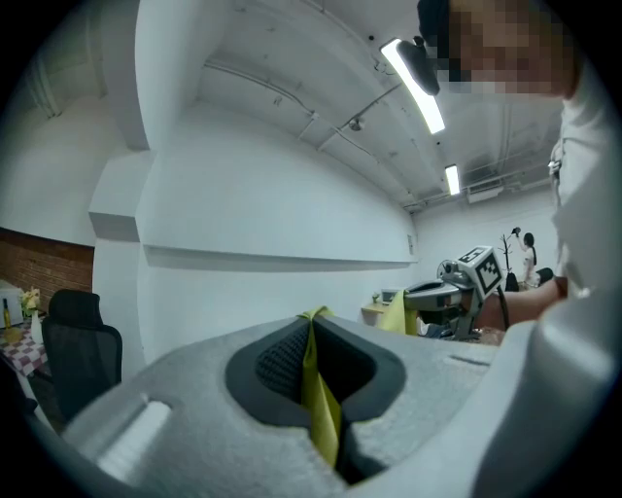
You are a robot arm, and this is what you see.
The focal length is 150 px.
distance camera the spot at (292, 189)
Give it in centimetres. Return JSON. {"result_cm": 153.0}
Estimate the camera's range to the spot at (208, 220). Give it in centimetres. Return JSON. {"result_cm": 100.1}
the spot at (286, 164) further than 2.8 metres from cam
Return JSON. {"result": false}
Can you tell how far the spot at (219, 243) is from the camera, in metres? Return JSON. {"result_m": 1.029}
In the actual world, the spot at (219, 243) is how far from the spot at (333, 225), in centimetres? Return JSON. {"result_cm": 130.1}
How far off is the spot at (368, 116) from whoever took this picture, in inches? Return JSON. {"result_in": 60.4}
